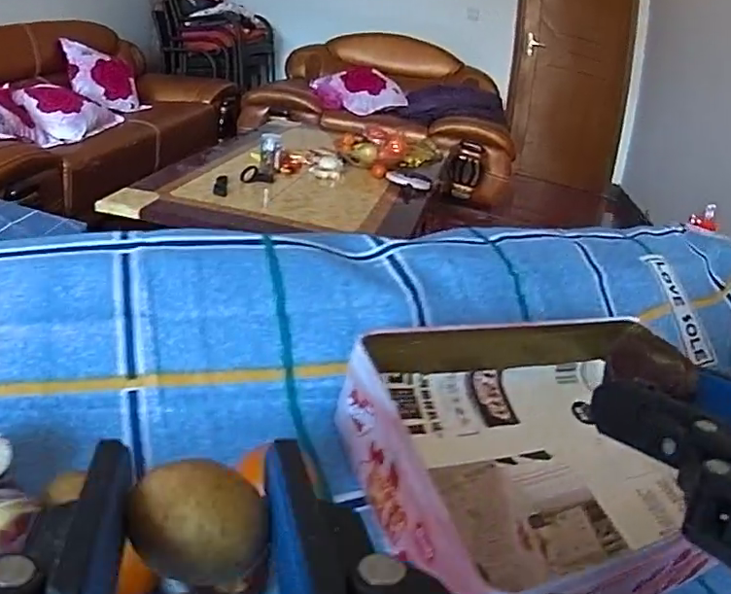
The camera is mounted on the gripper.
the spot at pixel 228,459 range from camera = 25.8 cm
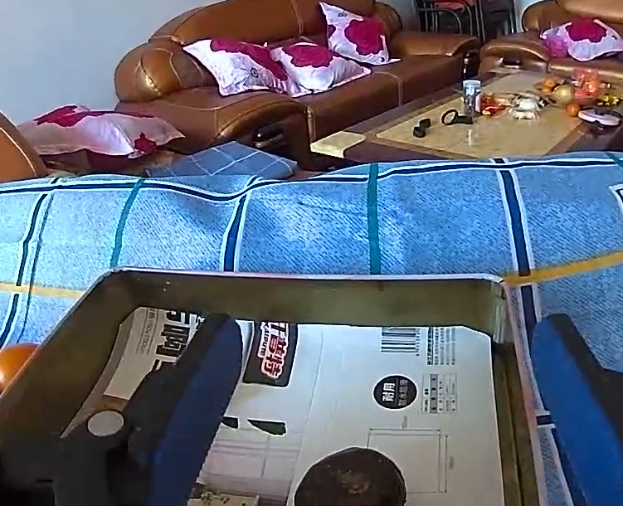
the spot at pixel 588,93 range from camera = 155.4 cm
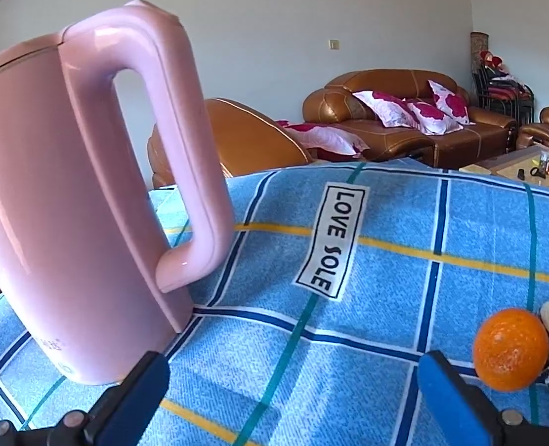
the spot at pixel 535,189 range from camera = 18.7 cm
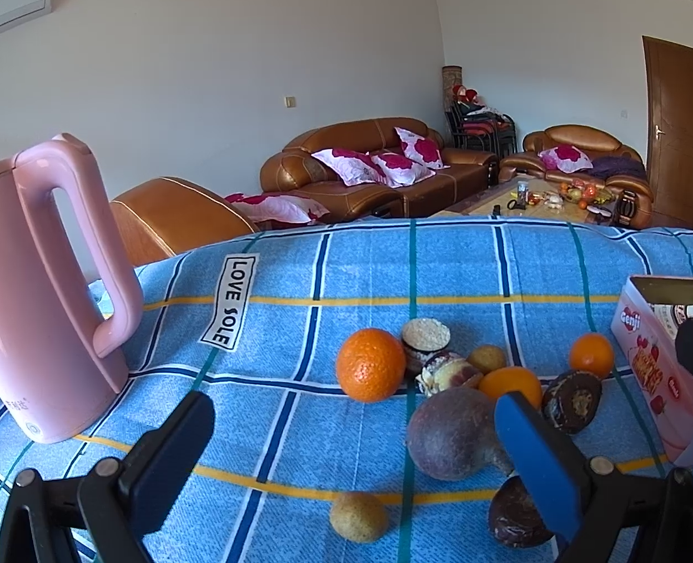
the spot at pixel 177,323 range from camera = 28.9 cm
